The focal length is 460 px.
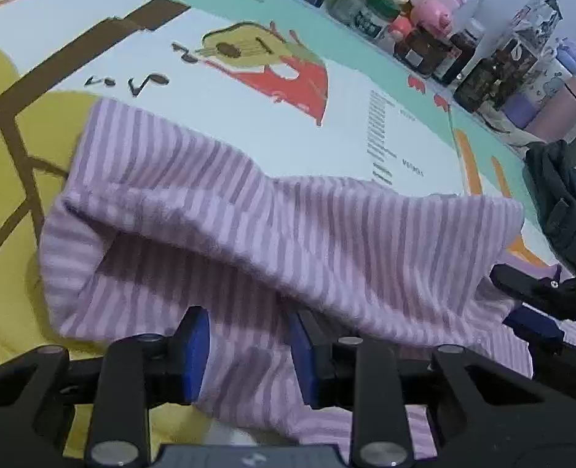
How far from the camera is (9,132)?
0.216 m

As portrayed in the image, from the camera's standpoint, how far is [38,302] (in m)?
0.171

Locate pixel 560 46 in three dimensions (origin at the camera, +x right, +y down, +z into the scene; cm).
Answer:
(51.5, -33.6, 69.4)

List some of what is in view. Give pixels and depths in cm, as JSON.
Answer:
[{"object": "play mat", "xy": [188, 93], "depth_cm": 30.9}]

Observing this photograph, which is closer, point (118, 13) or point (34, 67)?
point (34, 67)

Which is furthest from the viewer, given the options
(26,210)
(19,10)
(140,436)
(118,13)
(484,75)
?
(484,75)

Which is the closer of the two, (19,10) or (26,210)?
(26,210)

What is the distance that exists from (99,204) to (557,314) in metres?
0.251

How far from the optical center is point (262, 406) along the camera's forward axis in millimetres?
168

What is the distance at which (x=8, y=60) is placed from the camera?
0.250 metres

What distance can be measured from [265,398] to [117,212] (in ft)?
0.299

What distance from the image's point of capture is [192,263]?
185 mm

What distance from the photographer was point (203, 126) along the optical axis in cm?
29.4

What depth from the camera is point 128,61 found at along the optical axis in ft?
0.987

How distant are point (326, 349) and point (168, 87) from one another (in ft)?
0.840

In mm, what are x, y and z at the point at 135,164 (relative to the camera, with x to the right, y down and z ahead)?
(-72, -33, 209)

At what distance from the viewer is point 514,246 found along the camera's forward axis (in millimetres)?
457

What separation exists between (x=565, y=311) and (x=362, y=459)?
0.755 ft
